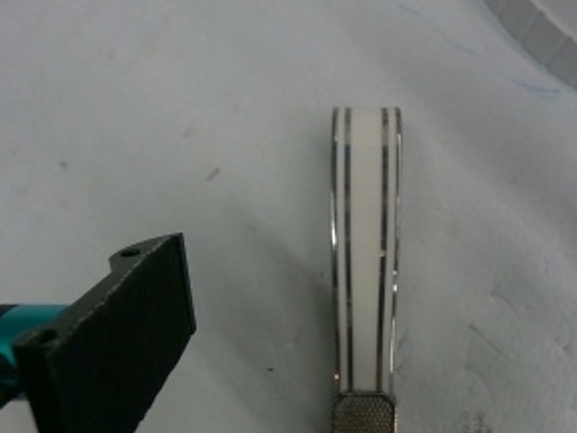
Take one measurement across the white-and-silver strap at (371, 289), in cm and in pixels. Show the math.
Real size ≈ 1.6 cm
Edge pixels: (333, 289), (395, 289)
Apparent size = 395 - 333 = 62 px
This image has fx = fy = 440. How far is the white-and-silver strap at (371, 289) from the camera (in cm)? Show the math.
Depth = focal length * real size / apparent size = 440 * 1.6 / 62 = 11.4 cm
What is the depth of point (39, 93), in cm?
12.9
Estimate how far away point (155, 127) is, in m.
0.127
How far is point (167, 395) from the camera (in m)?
0.117
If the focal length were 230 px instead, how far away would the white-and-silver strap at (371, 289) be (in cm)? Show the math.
Depth = focal length * real size / apparent size = 230 * 1.6 / 62 = 5.9 cm
